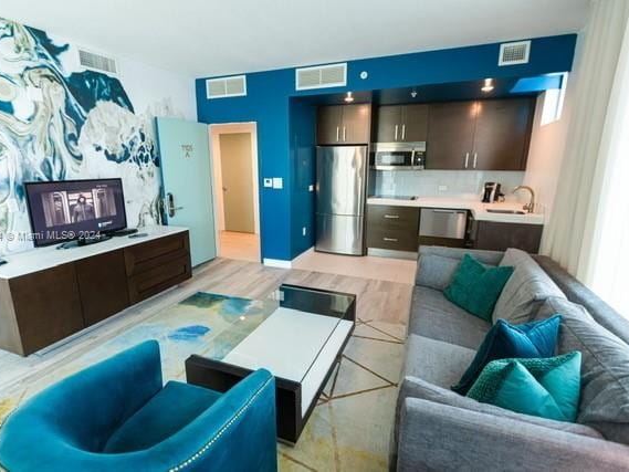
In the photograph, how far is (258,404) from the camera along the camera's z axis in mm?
1127

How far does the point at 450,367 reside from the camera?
5.35 feet

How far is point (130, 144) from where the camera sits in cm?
356

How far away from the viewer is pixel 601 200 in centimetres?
192

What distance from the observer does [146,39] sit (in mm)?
2960

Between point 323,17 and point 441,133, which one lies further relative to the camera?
point 441,133

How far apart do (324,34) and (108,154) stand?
2.48m

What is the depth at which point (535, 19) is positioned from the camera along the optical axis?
2.74 meters

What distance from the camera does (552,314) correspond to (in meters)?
1.52

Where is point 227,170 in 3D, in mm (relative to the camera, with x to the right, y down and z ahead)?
(-1774, -1315, 6472)

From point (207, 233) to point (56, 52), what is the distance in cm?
251

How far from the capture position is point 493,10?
256 cm

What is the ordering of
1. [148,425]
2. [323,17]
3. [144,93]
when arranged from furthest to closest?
[144,93] > [323,17] > [148,425]

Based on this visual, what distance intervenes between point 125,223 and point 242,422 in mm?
3078

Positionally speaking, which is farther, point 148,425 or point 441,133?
point 441,133

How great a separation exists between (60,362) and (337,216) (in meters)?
3.81

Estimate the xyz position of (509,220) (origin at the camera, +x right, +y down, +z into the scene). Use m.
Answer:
(2.00, -0.16, 3.43)

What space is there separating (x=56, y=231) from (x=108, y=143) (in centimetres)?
108

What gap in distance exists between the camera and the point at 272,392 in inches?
48.9

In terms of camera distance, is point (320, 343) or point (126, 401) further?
point (320, 343)

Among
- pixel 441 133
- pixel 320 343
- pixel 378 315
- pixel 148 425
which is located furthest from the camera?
pixel 441 133

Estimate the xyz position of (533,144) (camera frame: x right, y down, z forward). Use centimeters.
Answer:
(269, -113, 412)

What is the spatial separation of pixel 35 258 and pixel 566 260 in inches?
157
